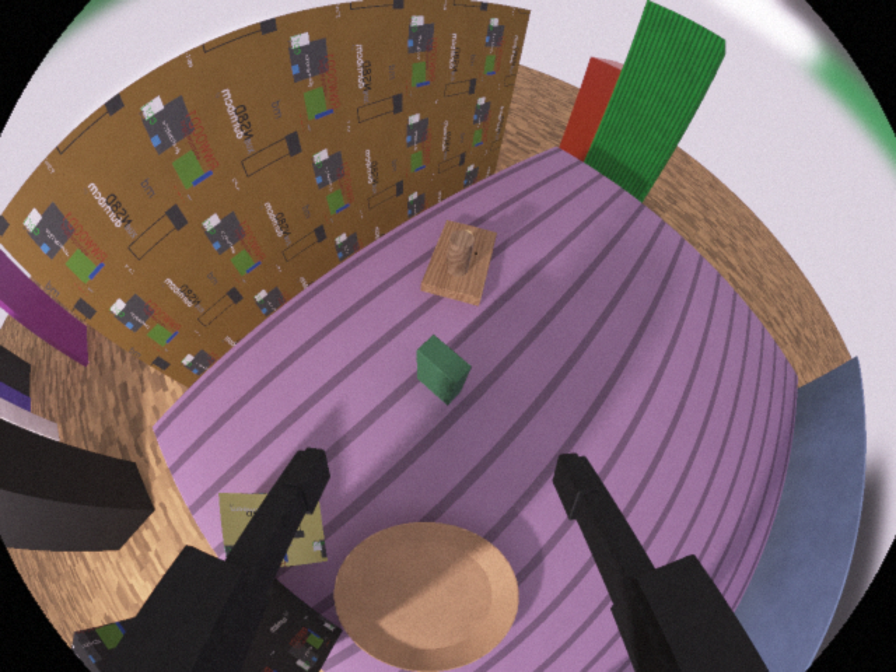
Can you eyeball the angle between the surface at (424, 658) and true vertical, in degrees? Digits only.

57

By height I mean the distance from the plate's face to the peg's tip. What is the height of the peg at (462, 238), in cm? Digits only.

5.2

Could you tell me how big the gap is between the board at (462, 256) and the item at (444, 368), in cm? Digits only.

8.9

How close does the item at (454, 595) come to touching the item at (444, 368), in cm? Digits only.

11.7

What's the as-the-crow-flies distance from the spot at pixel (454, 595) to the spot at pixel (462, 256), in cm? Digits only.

35.4

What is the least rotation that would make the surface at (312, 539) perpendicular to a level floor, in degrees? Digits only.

49

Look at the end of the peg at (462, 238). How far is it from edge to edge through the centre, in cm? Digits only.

2.7

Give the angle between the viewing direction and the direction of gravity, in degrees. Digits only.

27

